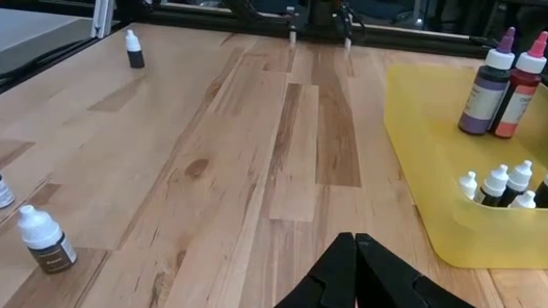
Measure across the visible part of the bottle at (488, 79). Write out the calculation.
Actual span ≈ 3.6 cm
Edges: (476, 74), (506, 86)
Apparent span = √((506 − 476)² + (86 − 74)²) = 32 px
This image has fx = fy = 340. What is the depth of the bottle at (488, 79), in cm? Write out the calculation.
Depth = focal length × actual span / apparent span = 340 × 3.6 / 32 = 38.2 cm
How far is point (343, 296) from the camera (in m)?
0.065
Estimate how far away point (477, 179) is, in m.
0.345
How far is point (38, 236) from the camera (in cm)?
19.5
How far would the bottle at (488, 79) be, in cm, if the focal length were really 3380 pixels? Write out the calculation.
Depth = focal length × actual span / apparent span = 3380 × 3.6 / 32 = 380.2 cm
